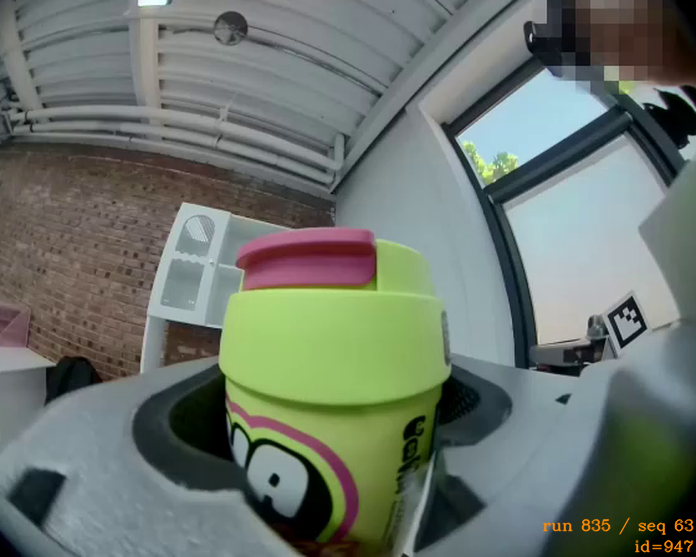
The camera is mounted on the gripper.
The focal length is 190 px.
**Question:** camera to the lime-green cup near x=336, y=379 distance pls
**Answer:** The depth is 5.1 centimetres.

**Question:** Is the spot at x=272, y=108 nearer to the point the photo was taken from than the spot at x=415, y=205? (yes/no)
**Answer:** No.

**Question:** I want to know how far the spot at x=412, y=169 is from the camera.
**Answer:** The spot at x=412, y=169 sits about 99.8 centimetres away.

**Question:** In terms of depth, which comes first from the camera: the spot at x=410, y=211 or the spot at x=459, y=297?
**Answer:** That would be the spot at x=459, y=297.

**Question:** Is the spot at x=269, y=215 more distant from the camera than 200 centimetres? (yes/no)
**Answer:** No.

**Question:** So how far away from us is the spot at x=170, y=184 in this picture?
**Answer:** About 99.7 centimetres from the camera.

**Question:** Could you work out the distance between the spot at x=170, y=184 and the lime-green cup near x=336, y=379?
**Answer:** Somewhere around 184.0 centimetres.

